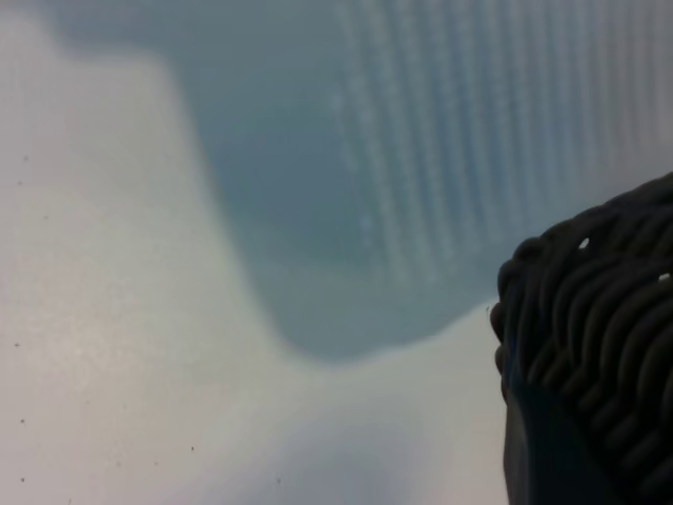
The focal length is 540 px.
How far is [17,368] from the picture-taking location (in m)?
0.111

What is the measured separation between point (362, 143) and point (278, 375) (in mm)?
63

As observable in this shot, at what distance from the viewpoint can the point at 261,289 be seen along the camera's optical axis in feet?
0.431

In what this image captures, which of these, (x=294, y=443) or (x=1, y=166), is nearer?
(x=1, y=166)

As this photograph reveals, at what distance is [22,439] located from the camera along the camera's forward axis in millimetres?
116

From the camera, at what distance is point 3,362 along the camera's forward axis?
0.357 feet

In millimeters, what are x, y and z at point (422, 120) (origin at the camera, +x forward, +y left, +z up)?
(137, -20, 30)

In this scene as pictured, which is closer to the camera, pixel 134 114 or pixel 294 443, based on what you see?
pixel 134 114

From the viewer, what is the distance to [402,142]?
5.36 inches

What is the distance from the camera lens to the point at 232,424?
0.465ft

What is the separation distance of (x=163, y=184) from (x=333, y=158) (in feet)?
0.130

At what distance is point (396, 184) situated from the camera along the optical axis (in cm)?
14.0

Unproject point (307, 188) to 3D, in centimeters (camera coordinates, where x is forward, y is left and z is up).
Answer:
(12.8, 0.8, 1.2)

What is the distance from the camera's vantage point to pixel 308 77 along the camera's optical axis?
119mm

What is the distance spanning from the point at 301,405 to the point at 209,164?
72 mm

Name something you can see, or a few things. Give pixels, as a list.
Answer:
- basket [600, 315]
